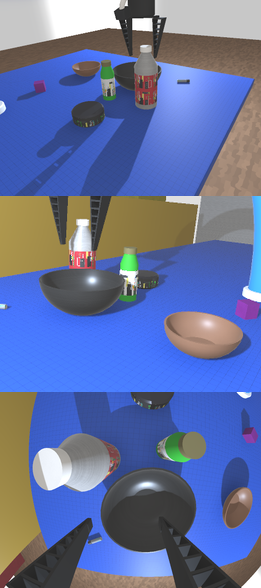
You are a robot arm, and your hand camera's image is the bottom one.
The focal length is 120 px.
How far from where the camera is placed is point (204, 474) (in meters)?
0.234

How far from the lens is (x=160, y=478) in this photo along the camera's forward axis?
8.57 inches

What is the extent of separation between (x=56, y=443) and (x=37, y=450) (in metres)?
0.069

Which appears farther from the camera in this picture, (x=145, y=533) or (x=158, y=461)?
(x=145, y=533)

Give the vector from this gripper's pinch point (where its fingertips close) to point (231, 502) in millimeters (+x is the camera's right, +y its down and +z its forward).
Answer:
(292, -2, 112)

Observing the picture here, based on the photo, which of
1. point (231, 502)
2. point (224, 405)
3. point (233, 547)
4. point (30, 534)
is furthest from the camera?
point (30, 534)

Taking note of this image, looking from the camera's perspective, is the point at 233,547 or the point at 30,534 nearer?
the point at 233,547

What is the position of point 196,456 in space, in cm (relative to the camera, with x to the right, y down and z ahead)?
(7.1, -3.5, 10.9)

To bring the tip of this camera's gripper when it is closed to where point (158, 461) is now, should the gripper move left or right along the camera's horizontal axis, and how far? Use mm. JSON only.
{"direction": "right", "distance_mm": 64}

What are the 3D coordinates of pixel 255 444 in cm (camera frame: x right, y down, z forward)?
(38.6, -14.0, 19.5)

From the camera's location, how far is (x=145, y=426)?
21.2cm

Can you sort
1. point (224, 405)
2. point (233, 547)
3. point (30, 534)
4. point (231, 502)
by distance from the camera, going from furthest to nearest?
point (30, 534), point (233, 547), point (231, 502), point (224, 405)

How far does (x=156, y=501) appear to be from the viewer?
252 mm

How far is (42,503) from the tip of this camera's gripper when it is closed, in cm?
28.1

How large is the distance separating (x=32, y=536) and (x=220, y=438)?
821 mm

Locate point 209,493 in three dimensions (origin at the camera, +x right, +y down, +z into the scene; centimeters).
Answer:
(19.4, 0.8, 24.6)

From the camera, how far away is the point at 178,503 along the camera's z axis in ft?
0.756

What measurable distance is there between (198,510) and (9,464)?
65.3 cm

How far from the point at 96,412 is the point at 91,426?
0.105 ft

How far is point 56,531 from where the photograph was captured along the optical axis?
0.296m

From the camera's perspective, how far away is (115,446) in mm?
226

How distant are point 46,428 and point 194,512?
14.79 inches

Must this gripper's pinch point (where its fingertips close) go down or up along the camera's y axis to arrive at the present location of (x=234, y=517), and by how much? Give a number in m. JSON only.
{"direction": "down", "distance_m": 0.044}

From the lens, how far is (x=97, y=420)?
210mm

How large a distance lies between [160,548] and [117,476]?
17.6 centimetres

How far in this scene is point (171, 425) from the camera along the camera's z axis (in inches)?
8.19

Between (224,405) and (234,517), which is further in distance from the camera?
(234,517)
